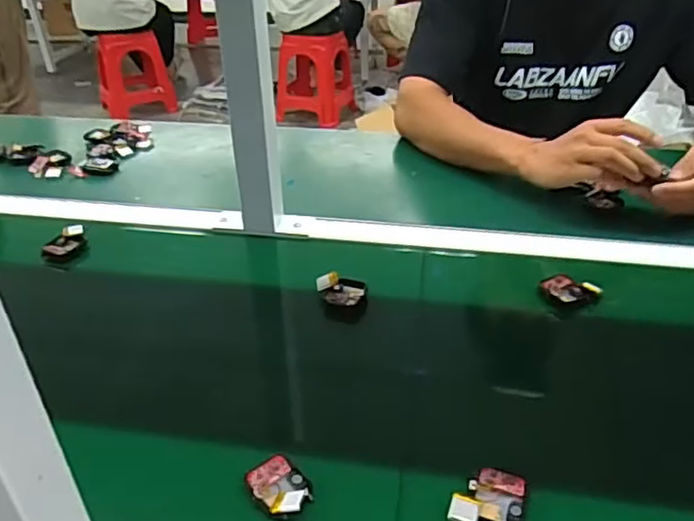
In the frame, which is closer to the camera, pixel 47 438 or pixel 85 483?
pixel 47 438

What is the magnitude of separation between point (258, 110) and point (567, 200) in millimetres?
413

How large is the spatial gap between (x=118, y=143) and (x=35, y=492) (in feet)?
2.322

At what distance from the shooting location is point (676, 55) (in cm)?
95.2

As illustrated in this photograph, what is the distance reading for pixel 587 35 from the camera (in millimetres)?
949

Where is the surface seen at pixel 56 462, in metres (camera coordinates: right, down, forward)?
(-0.159, 0.110, 0.338)

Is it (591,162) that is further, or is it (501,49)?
(501,49)

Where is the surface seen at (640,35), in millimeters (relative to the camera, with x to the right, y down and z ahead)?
(444, -340, 935)

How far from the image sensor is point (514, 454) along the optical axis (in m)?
1.151

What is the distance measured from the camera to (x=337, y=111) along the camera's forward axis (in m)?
2.902

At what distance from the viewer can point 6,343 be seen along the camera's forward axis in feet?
0.967

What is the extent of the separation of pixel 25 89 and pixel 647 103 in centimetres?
218.1

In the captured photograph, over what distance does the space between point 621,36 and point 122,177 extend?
76.9cm

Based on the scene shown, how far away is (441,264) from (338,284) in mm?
581

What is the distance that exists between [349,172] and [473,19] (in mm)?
321

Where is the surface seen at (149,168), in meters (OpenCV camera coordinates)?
(-0.284, -0.132, 0.888)

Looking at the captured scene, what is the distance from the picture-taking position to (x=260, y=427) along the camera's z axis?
0.928m

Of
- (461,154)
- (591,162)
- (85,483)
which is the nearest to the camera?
(85,483)

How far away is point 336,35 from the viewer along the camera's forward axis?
2807 millimetres

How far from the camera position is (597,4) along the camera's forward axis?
92.5 cm

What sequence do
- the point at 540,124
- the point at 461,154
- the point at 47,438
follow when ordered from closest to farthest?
1. the point at 47,438
2. the point at 461,154
3. the point at 540,124

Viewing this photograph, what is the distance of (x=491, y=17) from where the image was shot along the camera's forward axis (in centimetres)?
94.0

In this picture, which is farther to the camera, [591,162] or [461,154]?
[461,154]
